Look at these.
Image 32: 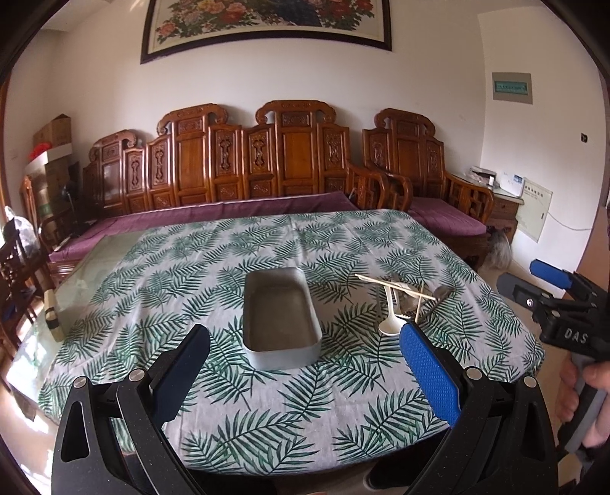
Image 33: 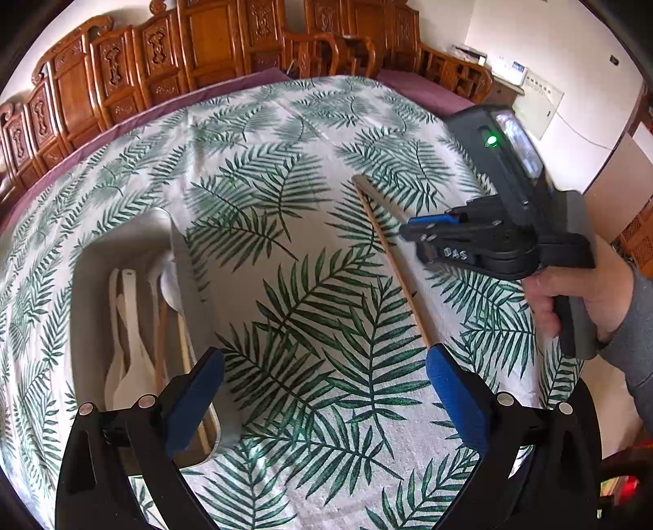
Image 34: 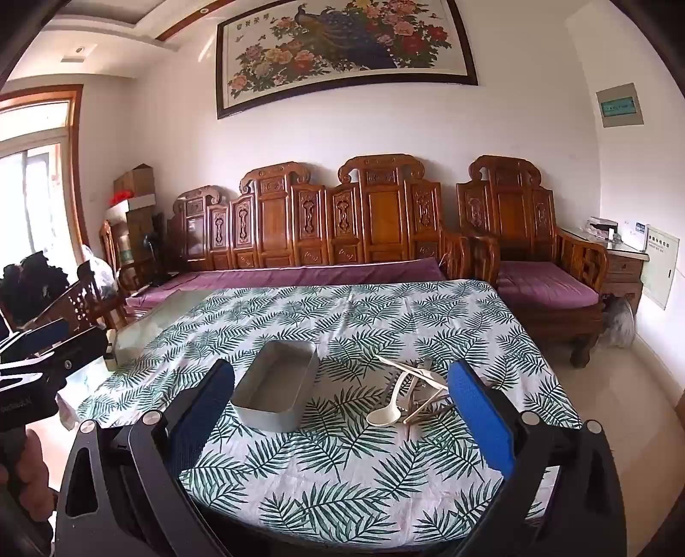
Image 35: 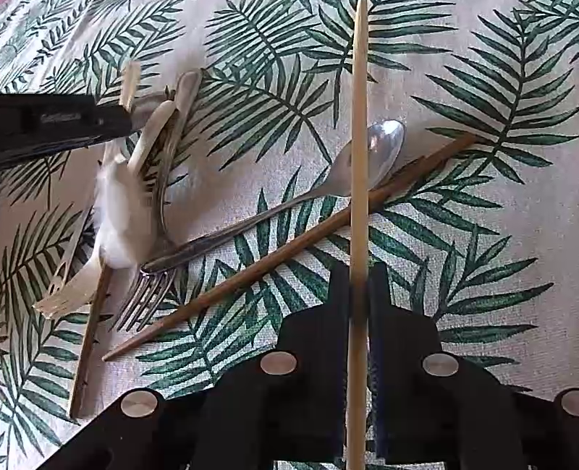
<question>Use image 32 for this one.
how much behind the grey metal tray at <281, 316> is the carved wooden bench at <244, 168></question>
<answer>37.0 in</answer>
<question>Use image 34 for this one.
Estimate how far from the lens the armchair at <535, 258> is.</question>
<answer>51.7 in</answer>
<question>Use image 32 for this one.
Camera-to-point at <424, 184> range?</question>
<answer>60.7 in</answer>
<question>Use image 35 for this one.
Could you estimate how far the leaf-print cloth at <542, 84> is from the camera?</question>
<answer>7.1 in</answer>
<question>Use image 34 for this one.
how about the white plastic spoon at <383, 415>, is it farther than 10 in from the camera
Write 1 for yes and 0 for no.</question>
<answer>1</answer>
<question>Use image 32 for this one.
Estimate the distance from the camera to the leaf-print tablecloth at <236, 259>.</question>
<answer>24.4 in</answer>
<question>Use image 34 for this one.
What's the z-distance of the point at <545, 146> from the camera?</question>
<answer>45.5 in</answer>
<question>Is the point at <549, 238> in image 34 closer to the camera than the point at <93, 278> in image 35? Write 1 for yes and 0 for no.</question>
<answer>0</answer>
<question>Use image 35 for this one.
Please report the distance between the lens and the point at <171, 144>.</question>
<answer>10.1 in</answer>
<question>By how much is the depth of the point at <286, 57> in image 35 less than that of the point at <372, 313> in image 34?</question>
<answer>19.7 in</answer>
